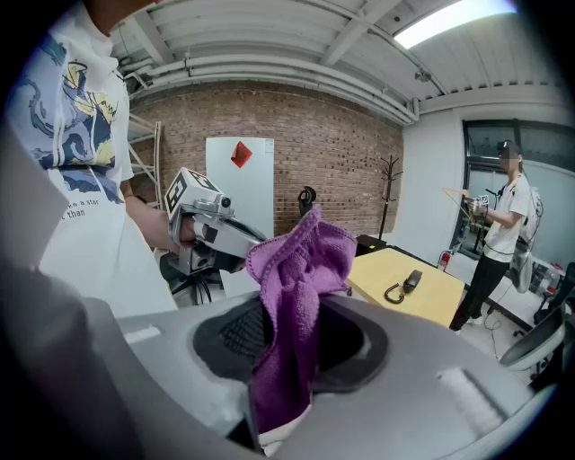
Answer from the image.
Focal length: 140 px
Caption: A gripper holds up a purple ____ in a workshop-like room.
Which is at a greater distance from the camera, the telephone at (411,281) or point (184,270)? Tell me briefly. The telephone at (411,281), I'd say.
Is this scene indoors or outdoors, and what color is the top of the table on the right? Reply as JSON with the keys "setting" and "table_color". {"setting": "indoors", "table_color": "yellow"}
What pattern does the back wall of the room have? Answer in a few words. Reddish-brown brickwork
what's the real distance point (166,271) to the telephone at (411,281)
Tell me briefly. 1.74m or so.
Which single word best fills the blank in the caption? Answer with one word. cloth
